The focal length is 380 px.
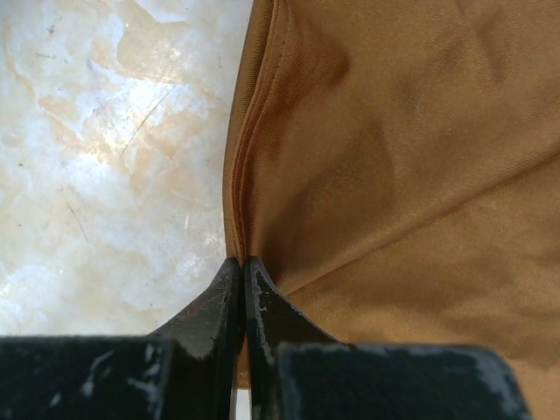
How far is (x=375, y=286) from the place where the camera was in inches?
6.08

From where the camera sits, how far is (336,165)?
0.15 m

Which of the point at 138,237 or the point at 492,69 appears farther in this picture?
the point at 138,237

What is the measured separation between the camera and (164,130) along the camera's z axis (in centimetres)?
15.6

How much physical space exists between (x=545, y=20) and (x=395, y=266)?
0.10m

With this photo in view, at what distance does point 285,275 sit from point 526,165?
96 mm

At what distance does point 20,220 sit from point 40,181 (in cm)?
2.2

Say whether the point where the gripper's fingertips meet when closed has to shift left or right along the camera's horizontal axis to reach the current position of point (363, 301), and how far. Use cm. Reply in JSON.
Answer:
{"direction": "right", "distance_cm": 4.8}

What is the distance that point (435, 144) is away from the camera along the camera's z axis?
14.3 centimetres

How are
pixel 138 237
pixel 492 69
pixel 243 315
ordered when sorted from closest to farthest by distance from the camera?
pixel 243 315 < pixel 492 69 < pixel 138 237

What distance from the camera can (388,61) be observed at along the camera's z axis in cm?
14.1

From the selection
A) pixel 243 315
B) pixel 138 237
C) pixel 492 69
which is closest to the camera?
pixel 243 315

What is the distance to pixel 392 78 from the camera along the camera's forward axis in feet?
0.47

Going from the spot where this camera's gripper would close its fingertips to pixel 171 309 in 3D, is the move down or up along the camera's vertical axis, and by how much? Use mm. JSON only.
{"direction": "down", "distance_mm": 24}

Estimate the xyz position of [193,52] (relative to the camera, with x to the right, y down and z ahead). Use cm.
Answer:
(-3.5, -6.4, 15.1)

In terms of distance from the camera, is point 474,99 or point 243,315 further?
point 474,99

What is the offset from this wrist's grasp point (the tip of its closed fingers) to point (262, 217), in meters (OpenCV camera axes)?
(0.007, -0.019, 0.002)

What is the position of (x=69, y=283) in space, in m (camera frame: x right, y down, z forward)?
(-0.100, 0.035, 0.172)

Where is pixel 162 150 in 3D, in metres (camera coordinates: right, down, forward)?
(-0.050, -0.025, 0.158)

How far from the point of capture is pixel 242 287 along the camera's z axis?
11.3cm

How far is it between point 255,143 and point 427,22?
7.5 centimetres

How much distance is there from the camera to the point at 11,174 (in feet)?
0.55

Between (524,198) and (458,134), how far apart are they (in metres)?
0.03

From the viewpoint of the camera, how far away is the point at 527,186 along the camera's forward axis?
0.14m

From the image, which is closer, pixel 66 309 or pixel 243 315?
pixel 243 315

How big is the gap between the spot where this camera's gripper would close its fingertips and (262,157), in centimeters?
4.3

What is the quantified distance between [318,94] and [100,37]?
0.311 ft
